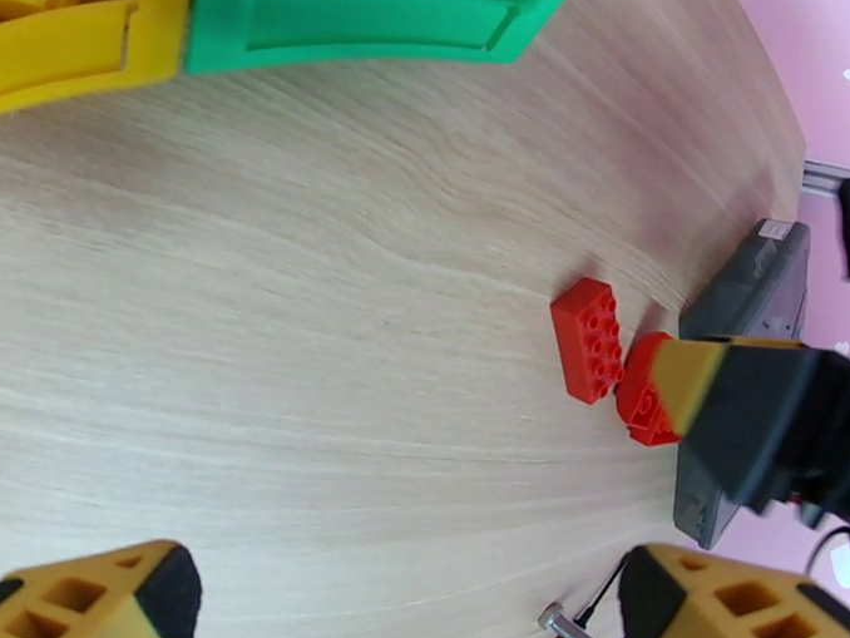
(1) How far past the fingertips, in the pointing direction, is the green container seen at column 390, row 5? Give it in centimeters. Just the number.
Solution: 10.2
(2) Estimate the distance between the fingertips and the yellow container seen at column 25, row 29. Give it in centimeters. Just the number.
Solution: 14.7
